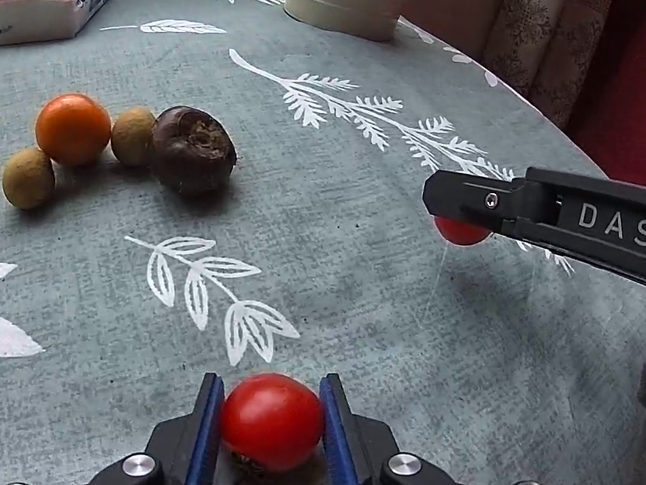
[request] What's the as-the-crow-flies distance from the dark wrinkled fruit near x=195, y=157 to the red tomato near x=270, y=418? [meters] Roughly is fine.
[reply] Around 0.11m
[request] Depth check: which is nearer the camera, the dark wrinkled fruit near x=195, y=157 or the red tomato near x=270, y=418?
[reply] The red tomato
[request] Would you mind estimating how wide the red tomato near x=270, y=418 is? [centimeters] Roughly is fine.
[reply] Around 3cm
